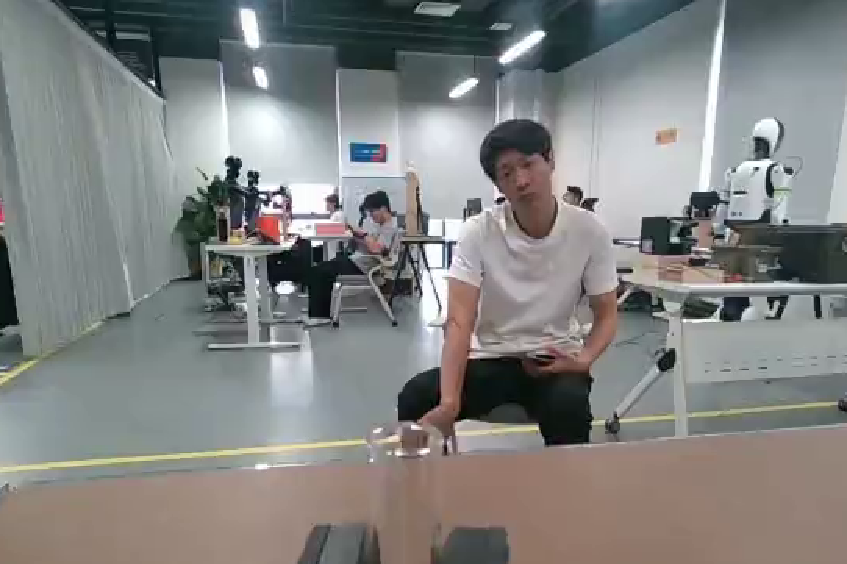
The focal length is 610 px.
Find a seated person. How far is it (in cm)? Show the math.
Pixel: (524, 306)
Edges: (447, 276), (618, 317)
Size in pixels = sqrt((618 - 447)^2 + (317 - 276)^2) = 176 px
True size ≈ 47.8 cm
Depth = focal length * true size / size in pixels = 610 * 47.8 / 176 = 165.7 cm
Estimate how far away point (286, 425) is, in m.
2.895
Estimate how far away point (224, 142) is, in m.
6.368
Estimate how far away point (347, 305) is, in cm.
610.4
